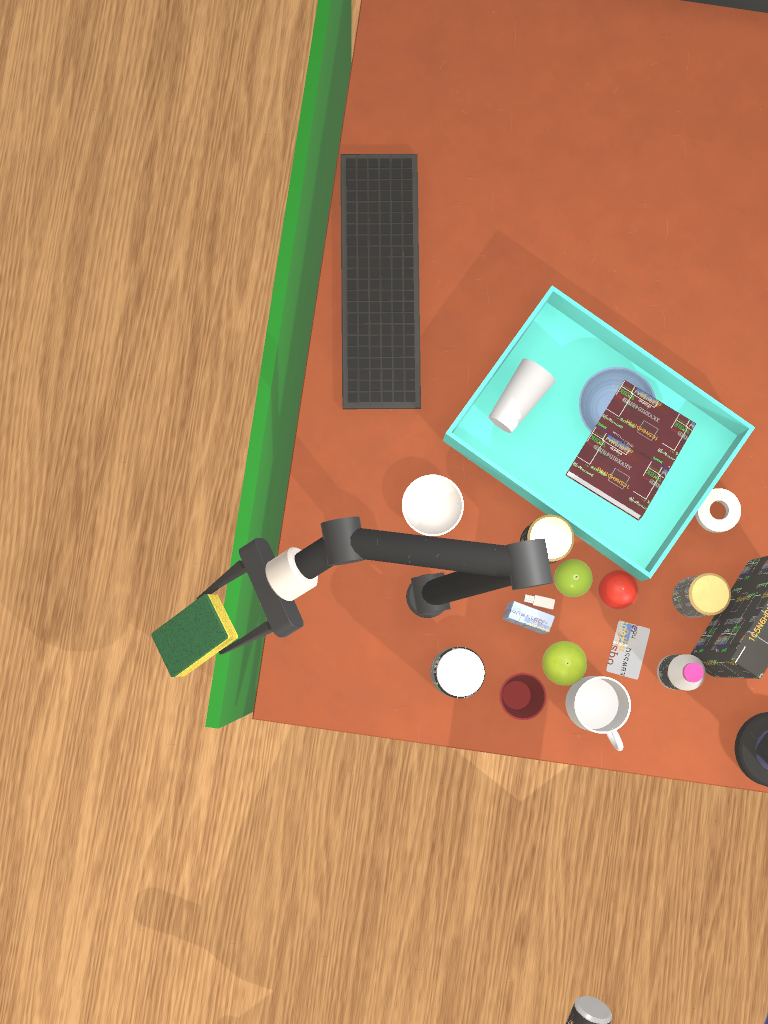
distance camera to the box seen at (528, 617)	2.2 m
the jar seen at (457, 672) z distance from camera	2.1 m
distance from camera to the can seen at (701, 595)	2.2 m
